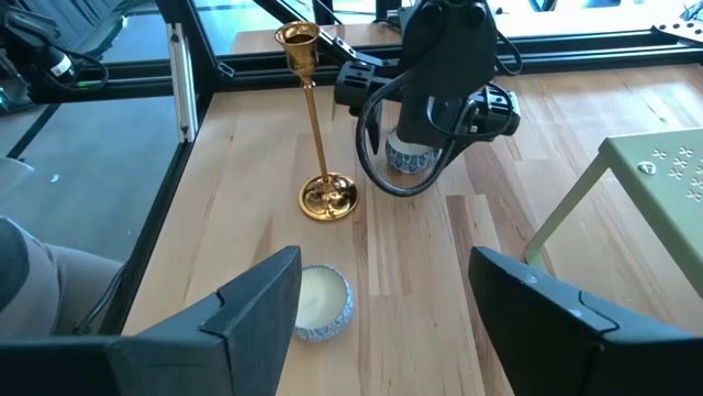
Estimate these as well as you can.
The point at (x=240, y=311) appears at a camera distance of 6.5 cm.
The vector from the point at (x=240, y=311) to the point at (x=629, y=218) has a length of 42.2 cm.
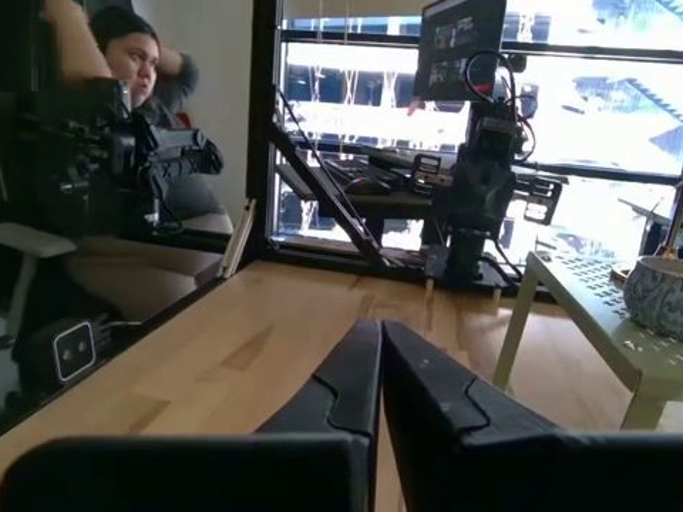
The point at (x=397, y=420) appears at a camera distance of 8.6 cm.
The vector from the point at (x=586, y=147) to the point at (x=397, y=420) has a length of 358.8 cm.
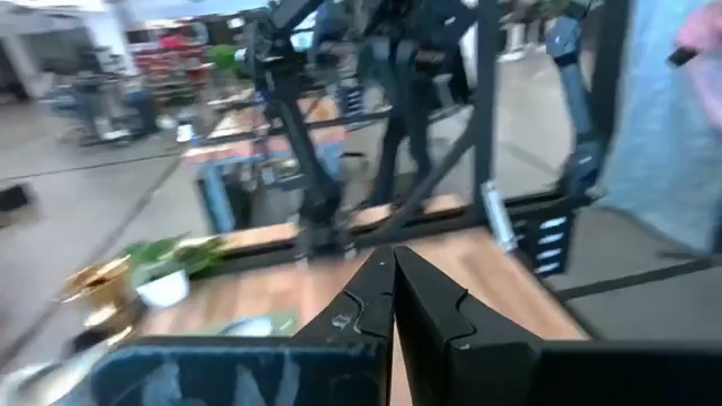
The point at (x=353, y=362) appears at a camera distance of 3.5 cm.
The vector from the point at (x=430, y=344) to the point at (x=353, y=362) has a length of 4.0 cm.
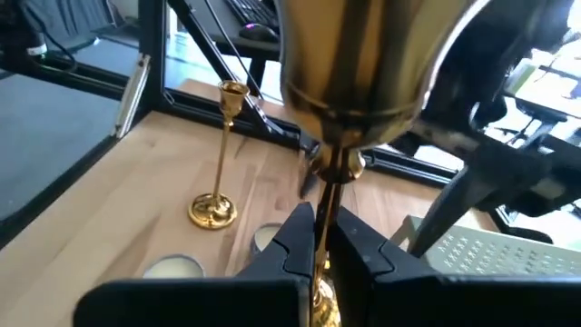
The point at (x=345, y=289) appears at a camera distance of 7.5 cm.
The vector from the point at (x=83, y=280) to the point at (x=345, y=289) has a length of 33.3 cm.
